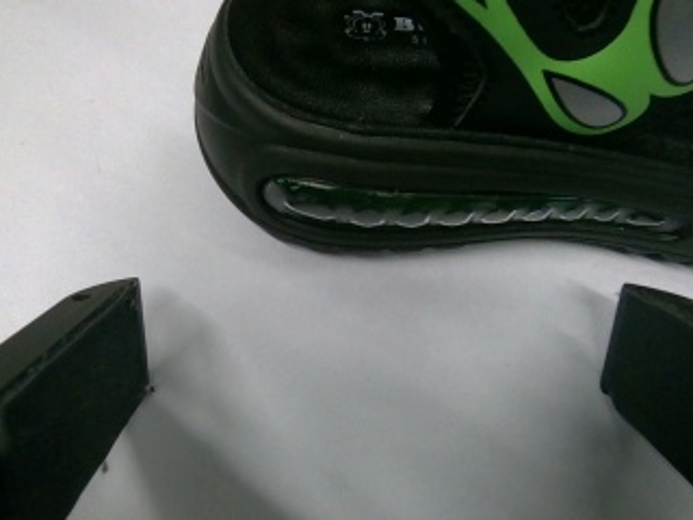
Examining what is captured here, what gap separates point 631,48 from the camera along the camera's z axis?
7.0 centimetres

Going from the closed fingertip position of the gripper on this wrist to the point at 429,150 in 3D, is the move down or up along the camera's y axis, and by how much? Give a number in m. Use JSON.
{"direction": "up", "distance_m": 0.026}

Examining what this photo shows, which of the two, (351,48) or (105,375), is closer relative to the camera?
(105,375)

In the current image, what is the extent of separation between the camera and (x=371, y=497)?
3.46 inches

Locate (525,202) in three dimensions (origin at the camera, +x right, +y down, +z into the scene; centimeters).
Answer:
(3.5, -1.1, 9.4)

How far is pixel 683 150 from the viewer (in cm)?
9.0

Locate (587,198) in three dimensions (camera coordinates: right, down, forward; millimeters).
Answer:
(47, -12, 93)

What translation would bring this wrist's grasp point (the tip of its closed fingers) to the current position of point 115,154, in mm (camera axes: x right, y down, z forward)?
(-65, -34, 9)

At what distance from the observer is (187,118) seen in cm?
12.8

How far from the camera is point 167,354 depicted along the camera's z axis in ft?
0.323

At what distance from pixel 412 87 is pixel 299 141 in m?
0.023

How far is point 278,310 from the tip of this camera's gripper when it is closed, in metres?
0.022

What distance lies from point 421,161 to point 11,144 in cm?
11.1

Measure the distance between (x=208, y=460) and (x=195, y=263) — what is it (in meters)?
0.043

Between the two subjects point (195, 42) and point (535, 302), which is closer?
point (535, 302)

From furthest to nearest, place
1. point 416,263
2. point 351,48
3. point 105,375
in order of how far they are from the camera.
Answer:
1. point 416,263
2. point 351,48
3. point 105,375

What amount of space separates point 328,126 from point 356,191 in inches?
0.52

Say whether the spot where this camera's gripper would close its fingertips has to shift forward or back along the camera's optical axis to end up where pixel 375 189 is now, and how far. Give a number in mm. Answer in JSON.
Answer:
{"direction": "back", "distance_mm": 24}

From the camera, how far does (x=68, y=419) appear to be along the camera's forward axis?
59mm

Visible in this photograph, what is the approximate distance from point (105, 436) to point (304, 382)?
0.039 metres

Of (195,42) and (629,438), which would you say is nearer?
(629,438)

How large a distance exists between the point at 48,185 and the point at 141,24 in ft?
0.206

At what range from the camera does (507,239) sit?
106 mm

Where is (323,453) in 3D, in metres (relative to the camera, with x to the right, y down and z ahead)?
(-0.004, 0.037, 0.091)

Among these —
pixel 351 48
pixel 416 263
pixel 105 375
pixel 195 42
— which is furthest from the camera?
pixel 195 42

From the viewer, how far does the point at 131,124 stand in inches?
4.98

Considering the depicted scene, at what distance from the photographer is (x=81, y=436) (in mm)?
62
